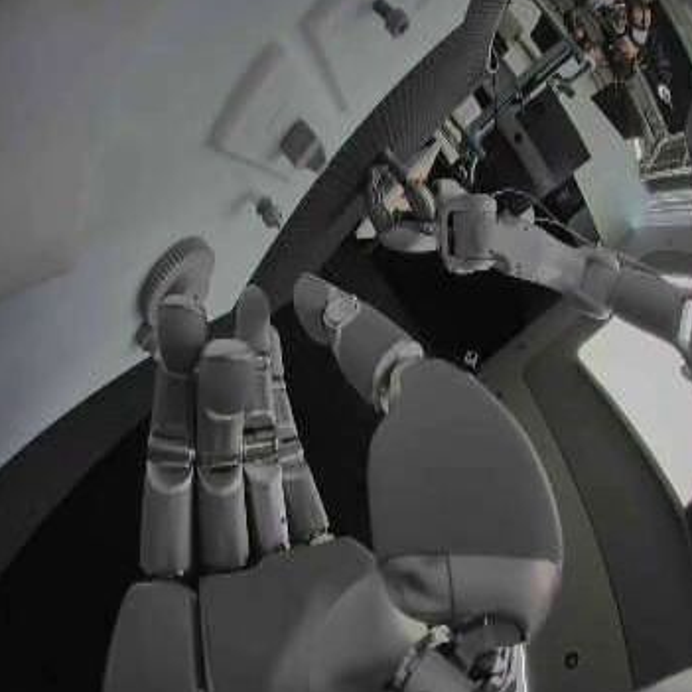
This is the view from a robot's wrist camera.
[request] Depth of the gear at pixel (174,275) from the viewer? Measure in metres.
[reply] The depth of the gear at pixel (174,275) is 0.145 m.
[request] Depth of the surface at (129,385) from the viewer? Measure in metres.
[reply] The depth of the surface at (129,385) is 0.204 m.
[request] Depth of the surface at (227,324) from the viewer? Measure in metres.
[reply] The depth of the surface at (227,324) is 0.372 m.
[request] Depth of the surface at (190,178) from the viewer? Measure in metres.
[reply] The depth of the surface at (190,178) is 0.116 m.
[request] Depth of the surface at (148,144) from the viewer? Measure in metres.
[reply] The depth of the surface at (148,144) is 0.079 m.
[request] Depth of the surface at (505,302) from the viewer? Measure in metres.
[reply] The depth of the surface at (505,302) is 2.269 m.
